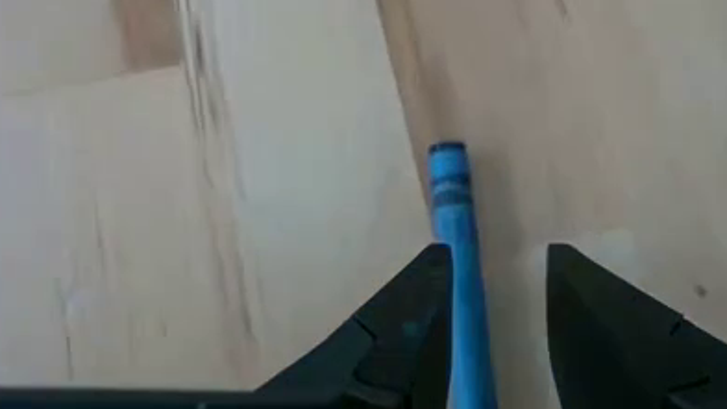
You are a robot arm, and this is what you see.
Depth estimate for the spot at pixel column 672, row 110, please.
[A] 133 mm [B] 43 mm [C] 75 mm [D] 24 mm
A
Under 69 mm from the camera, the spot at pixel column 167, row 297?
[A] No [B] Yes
A
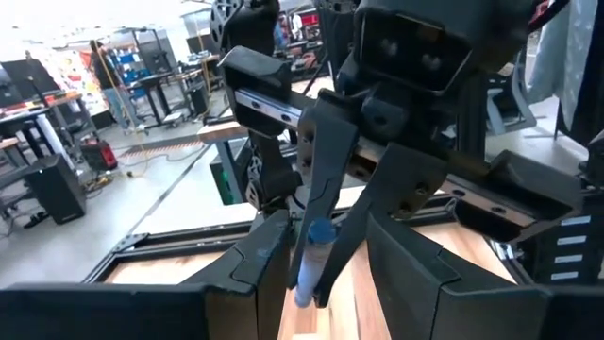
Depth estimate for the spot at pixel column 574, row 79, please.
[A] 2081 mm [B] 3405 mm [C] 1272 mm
A
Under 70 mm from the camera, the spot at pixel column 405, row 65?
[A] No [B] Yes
A
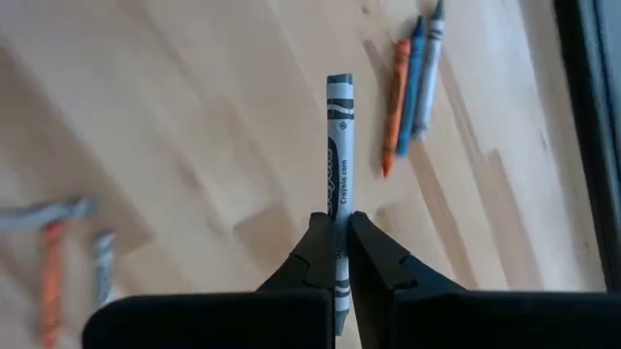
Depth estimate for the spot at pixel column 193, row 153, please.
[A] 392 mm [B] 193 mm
B
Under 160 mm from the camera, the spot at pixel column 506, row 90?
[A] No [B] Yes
A
